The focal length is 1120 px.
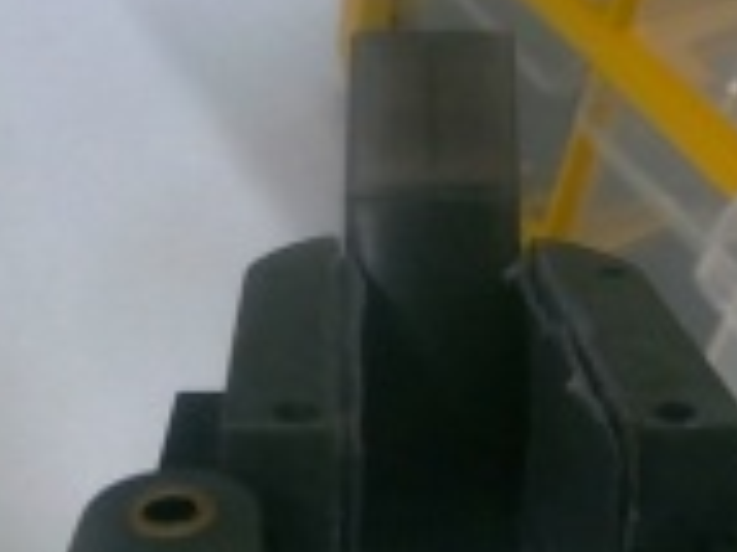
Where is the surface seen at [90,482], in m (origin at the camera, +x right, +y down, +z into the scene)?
(-0.087, 0.064, 0.349)

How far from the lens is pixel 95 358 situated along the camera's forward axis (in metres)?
0.380

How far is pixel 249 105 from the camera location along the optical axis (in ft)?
1.548

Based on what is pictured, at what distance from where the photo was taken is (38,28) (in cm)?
49.6

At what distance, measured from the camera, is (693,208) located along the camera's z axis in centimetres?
30.8

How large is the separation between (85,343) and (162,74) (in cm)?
14.7

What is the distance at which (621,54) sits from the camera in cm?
32.1

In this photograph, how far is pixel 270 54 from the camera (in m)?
0.495

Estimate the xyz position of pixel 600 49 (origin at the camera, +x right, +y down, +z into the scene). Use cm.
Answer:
(6.7, -6.6, 32.7)

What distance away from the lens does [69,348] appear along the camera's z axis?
1.252 ft

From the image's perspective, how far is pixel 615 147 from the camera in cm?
32.9

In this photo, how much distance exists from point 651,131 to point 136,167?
212mm
